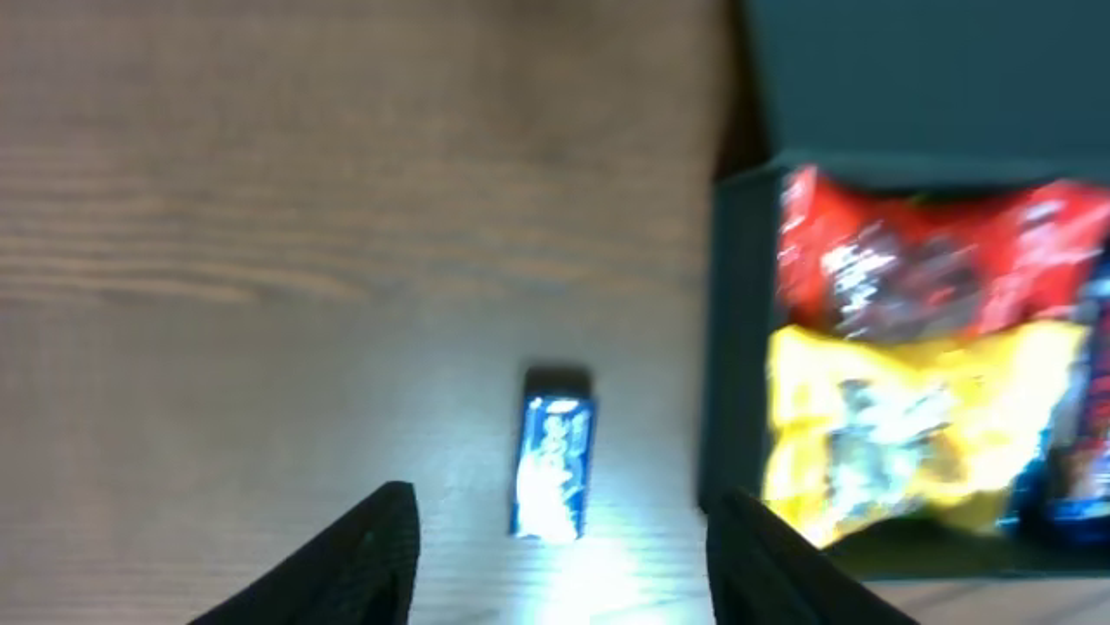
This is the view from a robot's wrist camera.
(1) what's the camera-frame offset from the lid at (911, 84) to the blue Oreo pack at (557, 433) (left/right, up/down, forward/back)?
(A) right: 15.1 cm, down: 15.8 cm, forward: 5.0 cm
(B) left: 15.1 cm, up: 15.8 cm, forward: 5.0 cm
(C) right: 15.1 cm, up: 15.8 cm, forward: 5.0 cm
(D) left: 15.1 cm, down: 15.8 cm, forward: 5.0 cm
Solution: D
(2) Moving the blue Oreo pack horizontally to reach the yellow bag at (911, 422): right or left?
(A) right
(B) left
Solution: A
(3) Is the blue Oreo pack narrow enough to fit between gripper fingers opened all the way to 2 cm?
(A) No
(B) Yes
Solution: A
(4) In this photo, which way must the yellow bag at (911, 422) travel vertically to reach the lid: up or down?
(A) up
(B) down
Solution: A
